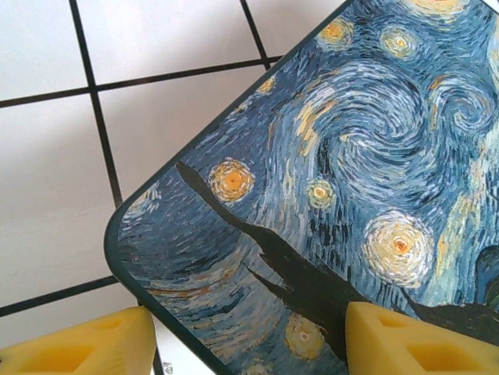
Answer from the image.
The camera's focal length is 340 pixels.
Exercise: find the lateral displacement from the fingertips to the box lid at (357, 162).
Right 3.4 centimeters.
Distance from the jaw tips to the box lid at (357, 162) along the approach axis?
3.2 centimeters.
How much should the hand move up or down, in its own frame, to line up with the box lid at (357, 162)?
Up 3.5 centimeters.
